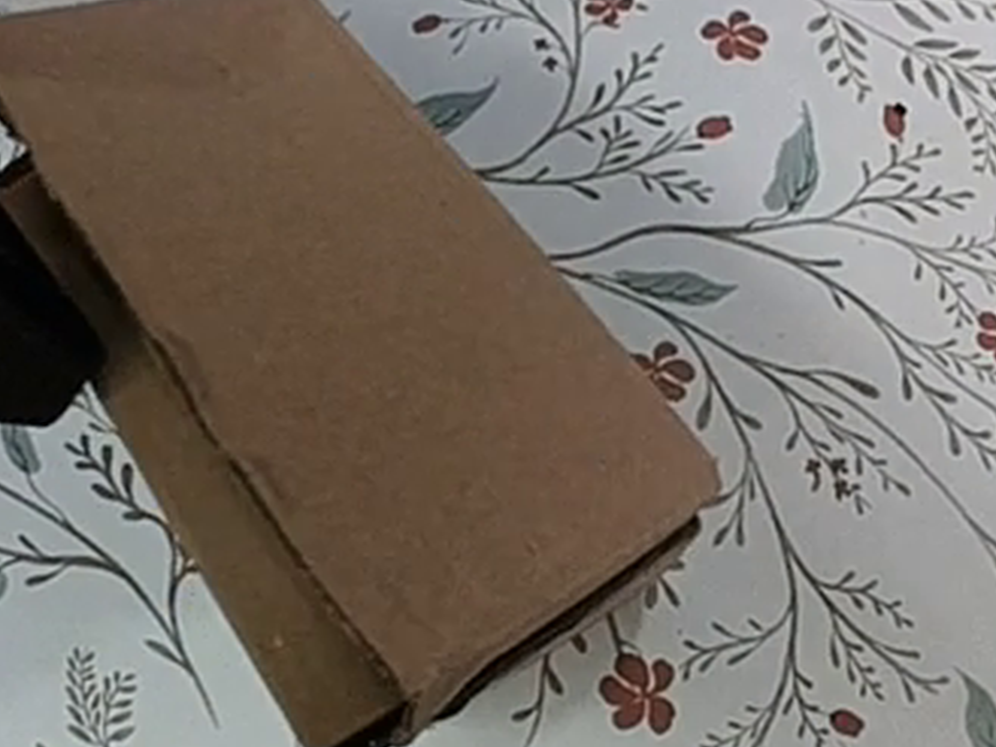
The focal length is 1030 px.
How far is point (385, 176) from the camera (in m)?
0.143
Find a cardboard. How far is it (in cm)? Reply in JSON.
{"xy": [395, 437], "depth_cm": 11.1}
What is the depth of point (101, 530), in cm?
24.8
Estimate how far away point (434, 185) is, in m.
0.145
